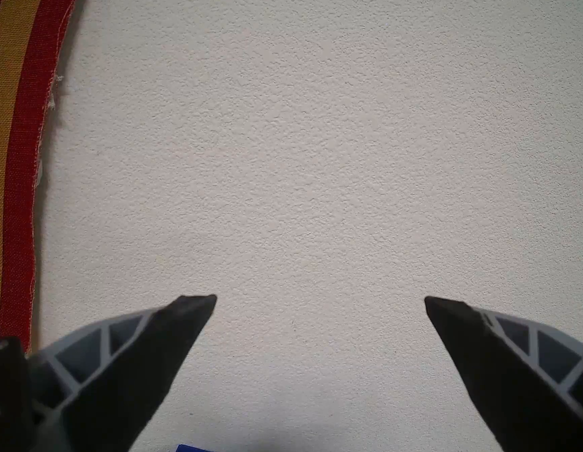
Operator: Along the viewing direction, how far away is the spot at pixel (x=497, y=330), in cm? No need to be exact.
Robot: 8
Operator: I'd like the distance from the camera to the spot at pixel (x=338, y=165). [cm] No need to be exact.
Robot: 29
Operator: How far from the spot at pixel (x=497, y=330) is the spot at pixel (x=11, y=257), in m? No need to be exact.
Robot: 0.40
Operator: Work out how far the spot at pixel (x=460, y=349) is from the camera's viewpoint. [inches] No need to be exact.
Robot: 3
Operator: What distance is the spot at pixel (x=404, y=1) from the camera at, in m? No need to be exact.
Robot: 0.26
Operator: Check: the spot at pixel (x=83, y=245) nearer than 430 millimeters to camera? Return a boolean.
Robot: true
